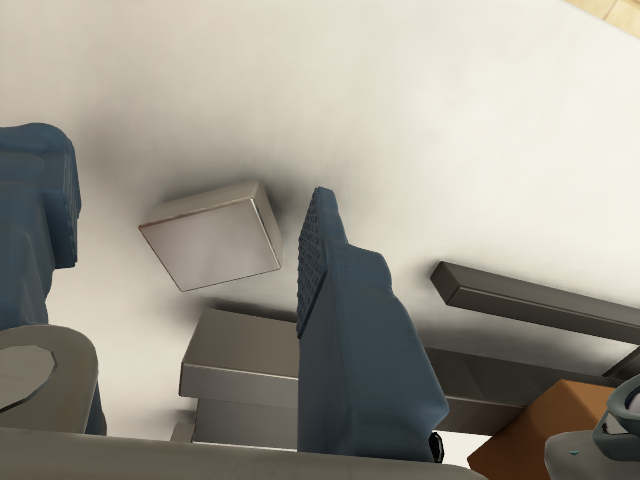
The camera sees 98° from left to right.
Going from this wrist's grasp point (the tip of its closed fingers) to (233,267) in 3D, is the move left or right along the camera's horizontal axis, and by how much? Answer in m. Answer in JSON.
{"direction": "left", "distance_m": 0.039}

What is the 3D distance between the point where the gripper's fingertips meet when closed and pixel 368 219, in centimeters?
4.6

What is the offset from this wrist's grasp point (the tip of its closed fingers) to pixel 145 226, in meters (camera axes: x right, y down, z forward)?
(-0.077, 0.007, -0.009)

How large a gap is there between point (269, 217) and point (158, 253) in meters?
0.059

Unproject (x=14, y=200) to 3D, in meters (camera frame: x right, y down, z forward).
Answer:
(-0.071, -0.009, 0.065)

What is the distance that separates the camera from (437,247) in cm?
18.5

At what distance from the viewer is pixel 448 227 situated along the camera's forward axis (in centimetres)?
17.7

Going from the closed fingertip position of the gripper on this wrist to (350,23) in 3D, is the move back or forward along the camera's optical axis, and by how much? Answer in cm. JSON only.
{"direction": "back", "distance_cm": 2.3}

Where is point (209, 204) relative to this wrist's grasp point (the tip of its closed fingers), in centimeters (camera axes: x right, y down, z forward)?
(-4.6, -0.3, -1.0)

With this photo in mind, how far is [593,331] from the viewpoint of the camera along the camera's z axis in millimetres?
195

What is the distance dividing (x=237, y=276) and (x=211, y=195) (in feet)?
0.149

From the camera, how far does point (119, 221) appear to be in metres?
0.162

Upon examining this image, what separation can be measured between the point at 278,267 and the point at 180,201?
6.4 cm

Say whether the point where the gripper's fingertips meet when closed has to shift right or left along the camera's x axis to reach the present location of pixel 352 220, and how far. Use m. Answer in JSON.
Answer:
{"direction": "right", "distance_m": 0.028}

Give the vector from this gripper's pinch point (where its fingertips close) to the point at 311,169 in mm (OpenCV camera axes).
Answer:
(3, -25, 9)

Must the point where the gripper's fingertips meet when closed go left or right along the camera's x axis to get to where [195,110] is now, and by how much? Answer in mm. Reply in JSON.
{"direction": "left", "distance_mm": 53}

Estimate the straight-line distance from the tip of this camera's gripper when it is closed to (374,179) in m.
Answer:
0.046

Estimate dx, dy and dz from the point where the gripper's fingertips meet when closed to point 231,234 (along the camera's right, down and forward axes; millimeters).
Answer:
(-37, 11, -5)

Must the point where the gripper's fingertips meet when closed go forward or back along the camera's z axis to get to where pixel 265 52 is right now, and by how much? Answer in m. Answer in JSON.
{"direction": "back", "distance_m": 0.019}

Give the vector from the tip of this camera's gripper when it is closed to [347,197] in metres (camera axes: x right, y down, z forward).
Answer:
(0.024, -0.011, 0.019)
